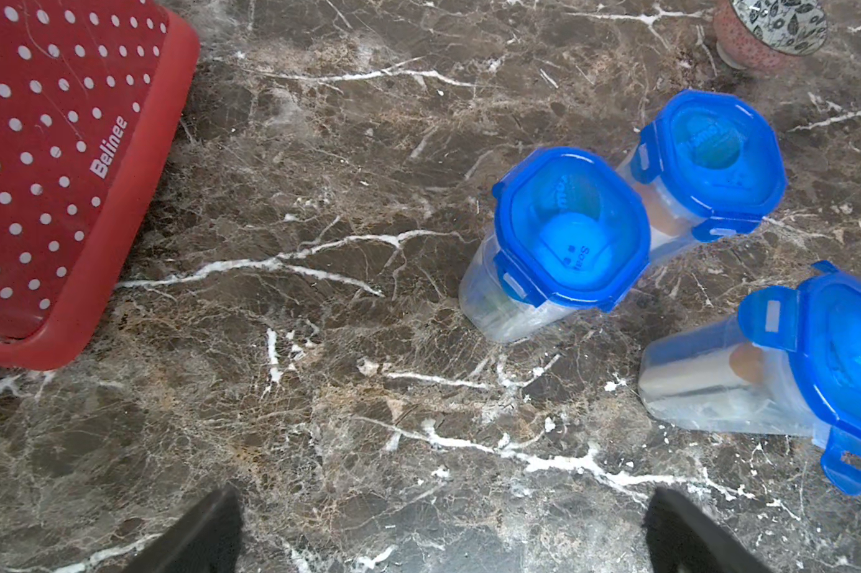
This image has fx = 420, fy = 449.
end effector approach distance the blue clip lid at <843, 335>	0.125 meters
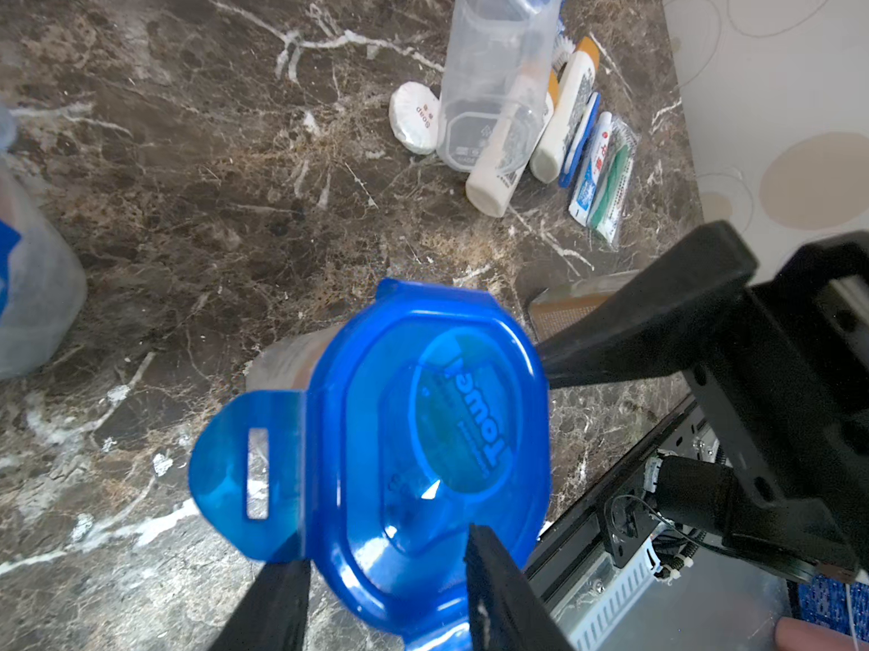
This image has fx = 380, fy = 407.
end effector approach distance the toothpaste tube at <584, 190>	0.322 meters
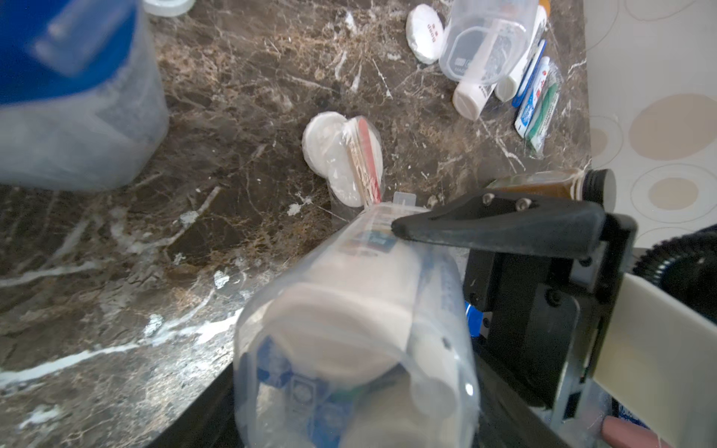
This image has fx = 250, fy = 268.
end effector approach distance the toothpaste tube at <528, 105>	0.303 meters
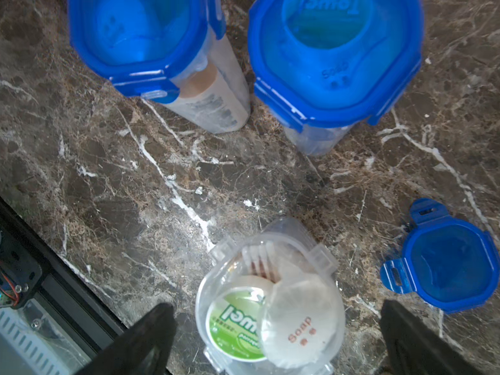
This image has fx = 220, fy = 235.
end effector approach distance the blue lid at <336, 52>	0.061 meters
